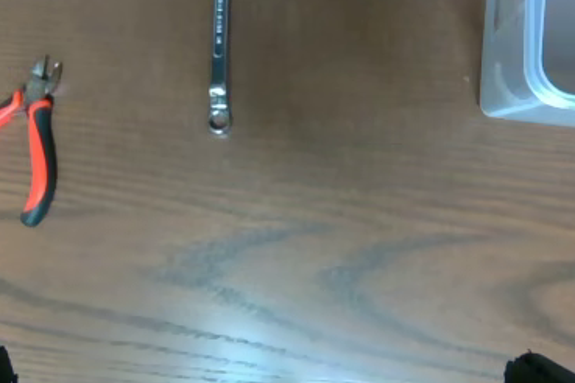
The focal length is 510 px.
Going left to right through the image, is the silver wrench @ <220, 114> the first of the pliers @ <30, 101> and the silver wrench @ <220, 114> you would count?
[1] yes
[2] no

[2] no

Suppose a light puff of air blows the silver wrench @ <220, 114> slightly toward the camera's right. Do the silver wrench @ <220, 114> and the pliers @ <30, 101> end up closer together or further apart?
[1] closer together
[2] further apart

[2] further apart

